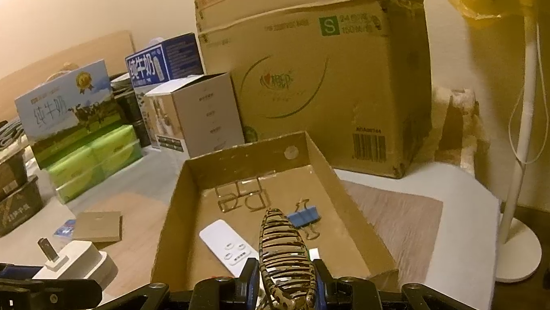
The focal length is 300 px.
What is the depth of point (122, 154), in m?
0.703
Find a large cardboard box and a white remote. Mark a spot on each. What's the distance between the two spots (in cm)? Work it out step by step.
Large cardboard box: pixel (315, 22), depth ≈ 38.6 cm
White remote: pixel (232, 250), depth ≈ 34.7 cm
Gap across the image ≈ 33.1 cm
Depth gap = 38.6 - 34.7 = 3.9 cm
Straight-line distance = √(gap across the image² + depth gap²) = √(33.1² + 3.9²) = 33.3 cm
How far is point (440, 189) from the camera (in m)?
0.400
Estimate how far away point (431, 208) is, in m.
0.368
